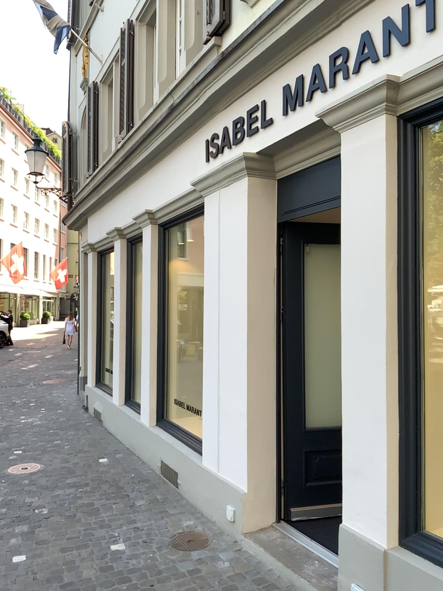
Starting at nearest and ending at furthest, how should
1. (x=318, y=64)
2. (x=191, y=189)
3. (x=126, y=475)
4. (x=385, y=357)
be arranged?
(x=385, y=357) < (x=318, y=64) < (x=191, y=189) < (x=126, y=475)

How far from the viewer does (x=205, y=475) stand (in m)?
3.90

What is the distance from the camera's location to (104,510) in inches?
156

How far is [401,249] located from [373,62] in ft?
3.04

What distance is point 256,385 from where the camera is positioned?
3.49 metres

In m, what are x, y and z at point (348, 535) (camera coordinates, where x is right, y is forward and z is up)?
(0.64, 2.51, -1.23)

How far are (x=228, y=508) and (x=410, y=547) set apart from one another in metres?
1.53

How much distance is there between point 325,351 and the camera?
12.5 feet

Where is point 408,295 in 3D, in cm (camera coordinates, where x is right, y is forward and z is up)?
(88, 235, -1)

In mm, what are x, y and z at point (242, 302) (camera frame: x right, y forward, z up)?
(142, 3541, -62)

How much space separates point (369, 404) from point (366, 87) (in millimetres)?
1519

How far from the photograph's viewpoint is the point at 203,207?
4.14m

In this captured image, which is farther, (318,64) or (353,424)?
(318,64)

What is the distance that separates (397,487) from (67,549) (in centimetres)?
228

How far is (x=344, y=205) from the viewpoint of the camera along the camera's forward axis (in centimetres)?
257

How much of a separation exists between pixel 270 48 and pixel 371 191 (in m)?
1.25

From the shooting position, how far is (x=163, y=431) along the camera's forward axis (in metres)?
4.86

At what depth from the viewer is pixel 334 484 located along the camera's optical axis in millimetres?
3648

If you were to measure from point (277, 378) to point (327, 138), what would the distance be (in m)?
1.69

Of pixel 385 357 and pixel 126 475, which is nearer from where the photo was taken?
pixel 385 357

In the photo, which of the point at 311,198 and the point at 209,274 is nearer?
the point at 311,198

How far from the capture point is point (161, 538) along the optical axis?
137 inches

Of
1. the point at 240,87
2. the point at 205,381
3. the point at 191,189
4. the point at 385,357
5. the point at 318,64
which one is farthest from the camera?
the point at 191,189
